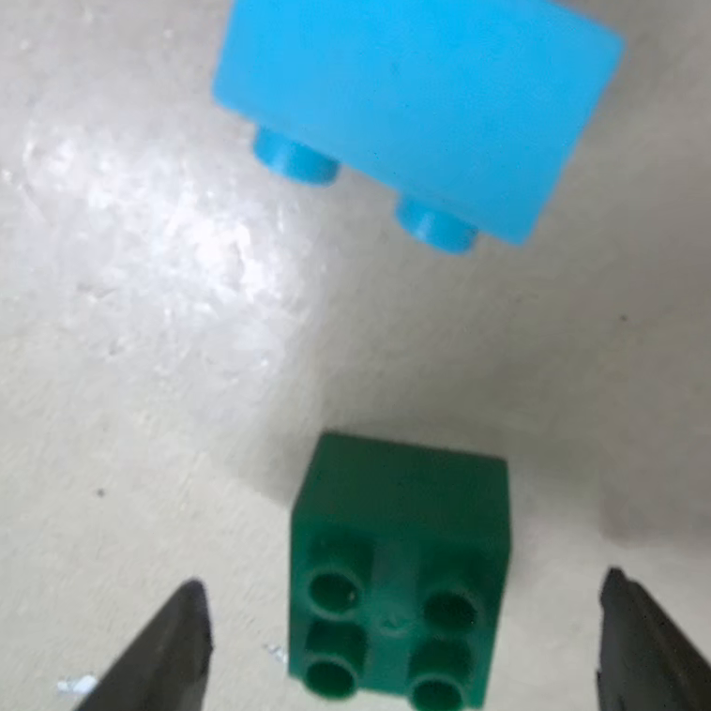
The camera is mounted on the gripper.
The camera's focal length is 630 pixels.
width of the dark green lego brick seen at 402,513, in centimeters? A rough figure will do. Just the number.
3

